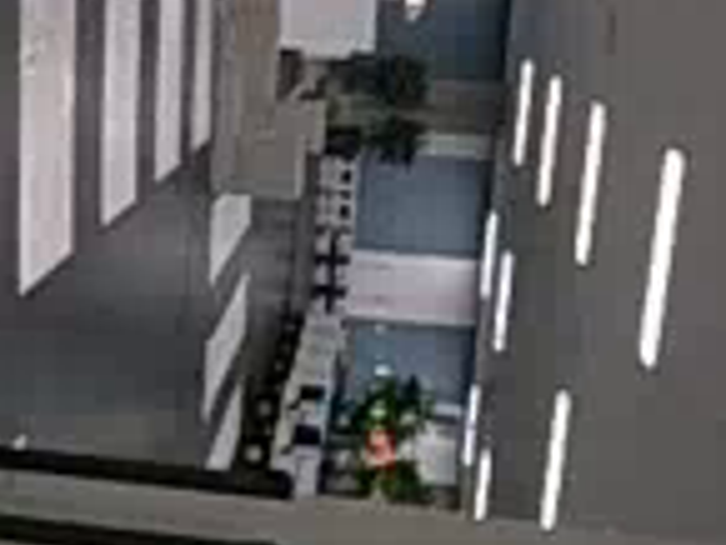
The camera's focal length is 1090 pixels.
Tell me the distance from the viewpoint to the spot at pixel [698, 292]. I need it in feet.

19.2

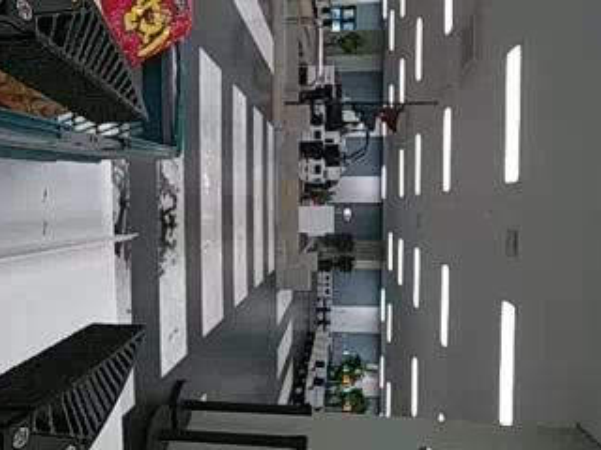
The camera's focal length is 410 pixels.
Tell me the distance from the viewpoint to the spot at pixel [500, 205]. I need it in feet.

13.8

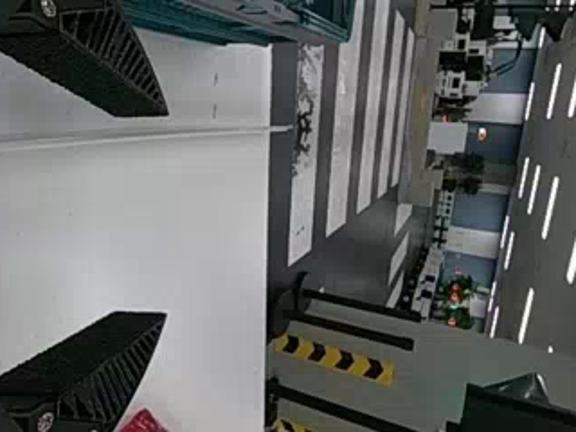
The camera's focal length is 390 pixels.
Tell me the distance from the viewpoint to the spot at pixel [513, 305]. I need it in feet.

30.2

